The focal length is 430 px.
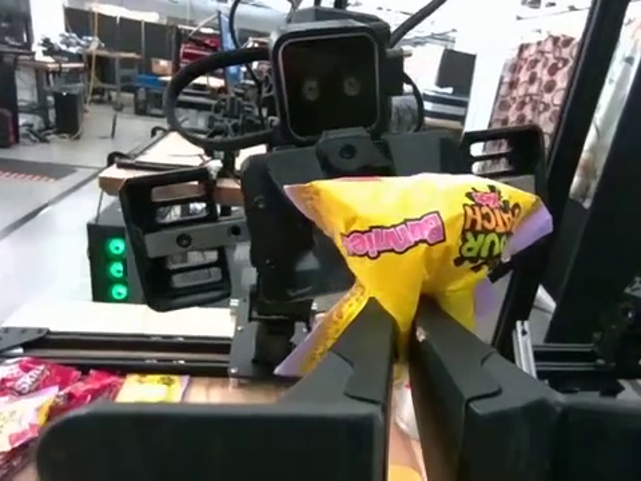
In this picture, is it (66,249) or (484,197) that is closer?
(484,197)

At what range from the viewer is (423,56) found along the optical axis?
14.046 feet

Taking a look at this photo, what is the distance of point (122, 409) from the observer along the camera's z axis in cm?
3.7

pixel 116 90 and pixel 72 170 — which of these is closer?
pixel 72 170

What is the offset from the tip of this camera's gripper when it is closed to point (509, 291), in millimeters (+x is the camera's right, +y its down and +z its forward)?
(267, 58, 525)

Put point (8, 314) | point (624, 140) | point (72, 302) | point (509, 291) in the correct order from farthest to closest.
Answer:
point (8, 314)
point (624, 140)
point (72, 302)
point (509, 291)

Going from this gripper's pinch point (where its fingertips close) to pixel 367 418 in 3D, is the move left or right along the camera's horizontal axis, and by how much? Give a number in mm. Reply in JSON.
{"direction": "left", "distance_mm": 16}

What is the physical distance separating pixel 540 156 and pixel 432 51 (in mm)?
4568

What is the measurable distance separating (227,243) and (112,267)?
2.167 metres

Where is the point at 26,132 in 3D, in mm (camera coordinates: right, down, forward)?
(-3222, -1183, 5051)

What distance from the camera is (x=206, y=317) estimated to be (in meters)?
0.755

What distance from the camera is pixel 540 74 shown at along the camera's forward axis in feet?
10.504

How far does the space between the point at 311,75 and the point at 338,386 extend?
16.2cm

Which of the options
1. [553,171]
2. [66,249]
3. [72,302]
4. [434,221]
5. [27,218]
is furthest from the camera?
[27,218]

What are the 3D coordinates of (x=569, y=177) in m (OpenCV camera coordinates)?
(0.339, -0.087, 0.559)

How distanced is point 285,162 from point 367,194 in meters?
0.070

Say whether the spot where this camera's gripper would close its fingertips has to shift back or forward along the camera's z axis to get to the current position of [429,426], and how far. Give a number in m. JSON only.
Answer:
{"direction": "back", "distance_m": 0.031}

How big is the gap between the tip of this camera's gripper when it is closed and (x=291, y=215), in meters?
0.077

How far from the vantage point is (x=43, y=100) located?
16.517ft

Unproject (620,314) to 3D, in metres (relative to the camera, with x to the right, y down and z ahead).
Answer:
(0.521, 0.129, 0.700)

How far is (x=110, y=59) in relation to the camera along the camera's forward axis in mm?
4995

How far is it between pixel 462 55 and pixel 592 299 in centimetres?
283.1

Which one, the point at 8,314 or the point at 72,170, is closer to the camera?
the point at 8,314

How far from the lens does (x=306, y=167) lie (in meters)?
0.169

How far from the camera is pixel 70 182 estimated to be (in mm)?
4229

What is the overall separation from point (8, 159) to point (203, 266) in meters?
5.408

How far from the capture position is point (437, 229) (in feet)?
0.316
